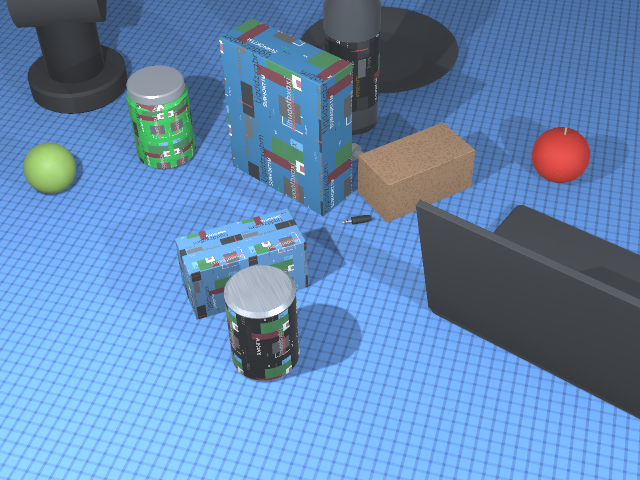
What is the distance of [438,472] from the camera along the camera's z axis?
0.910 metres

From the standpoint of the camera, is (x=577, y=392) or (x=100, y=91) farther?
(x=100, y=91)

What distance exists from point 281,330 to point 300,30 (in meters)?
0.711

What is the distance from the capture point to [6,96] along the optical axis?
4.549ft

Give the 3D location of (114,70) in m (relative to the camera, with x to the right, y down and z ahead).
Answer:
(-0.305, -0.251, 1.369)

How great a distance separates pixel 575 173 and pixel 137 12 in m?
0.794

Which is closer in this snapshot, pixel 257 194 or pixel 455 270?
pixel 455 270

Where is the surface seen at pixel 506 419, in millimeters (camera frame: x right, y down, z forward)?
(193, 185, 954)

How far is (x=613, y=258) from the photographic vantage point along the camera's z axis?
1.102m

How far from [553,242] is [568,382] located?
20.5 centimetres

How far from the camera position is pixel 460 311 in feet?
3.324

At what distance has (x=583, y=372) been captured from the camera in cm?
94.8

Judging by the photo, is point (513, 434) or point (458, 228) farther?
point (513, 434)

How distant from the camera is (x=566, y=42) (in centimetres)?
146.6

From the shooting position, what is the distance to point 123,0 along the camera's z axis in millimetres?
1586

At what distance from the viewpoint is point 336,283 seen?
1.097 meters

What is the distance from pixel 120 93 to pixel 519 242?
635 mm
